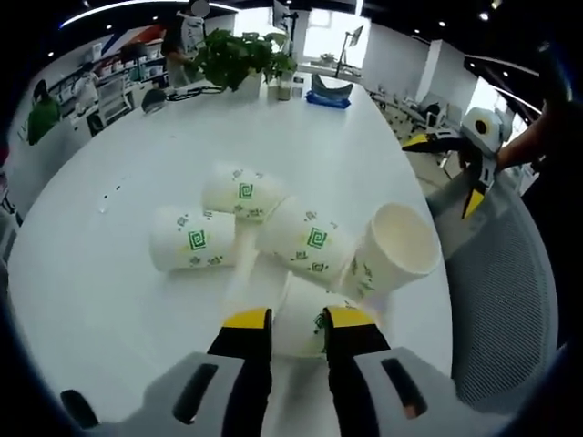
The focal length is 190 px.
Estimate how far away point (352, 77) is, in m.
2.520
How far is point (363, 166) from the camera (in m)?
0.379
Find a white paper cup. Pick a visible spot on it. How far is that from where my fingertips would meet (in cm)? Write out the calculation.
Where the fingertips would meet: pixel (292, 292), depth ≈ 12.4 cm
White paper cup: pixel (311, 243), depth ≈ 17.1 cm
Forward = object depth - fingertip depth = 17.1 - 12.4 = 4.7 cm
Right of the fingertips ≈ 1.6 cm
Down from the fingertips ≈ -2.8 cm
Distance = √(forward² + right² + down²) = √(4.7² + 1.6² + (-2.8)²) = 5.7 cm
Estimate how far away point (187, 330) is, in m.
0.148
